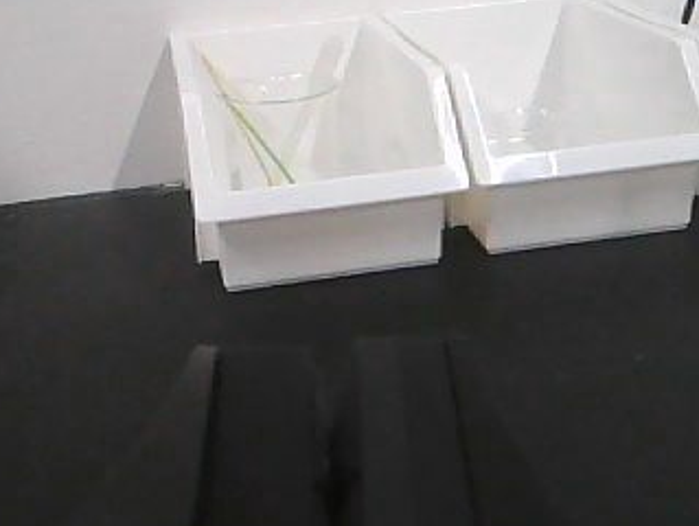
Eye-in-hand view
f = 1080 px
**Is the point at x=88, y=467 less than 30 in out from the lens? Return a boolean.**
true

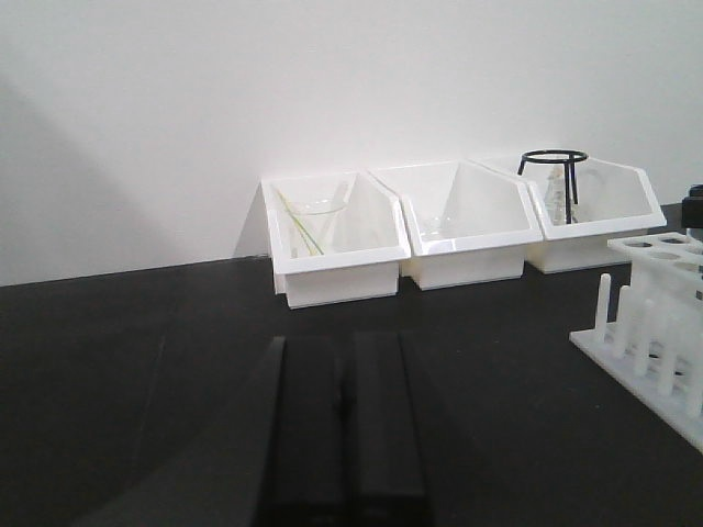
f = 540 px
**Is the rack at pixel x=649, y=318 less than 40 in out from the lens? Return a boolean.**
true

